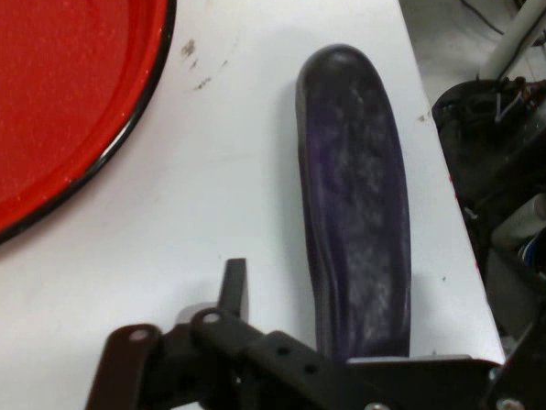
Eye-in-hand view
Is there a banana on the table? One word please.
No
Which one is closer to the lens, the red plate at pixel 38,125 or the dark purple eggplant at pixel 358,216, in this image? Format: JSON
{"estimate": "dark purple eggplant"}
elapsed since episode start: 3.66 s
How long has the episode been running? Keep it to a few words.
3.66 s
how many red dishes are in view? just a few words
Just one
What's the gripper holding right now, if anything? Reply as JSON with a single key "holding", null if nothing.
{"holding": null}
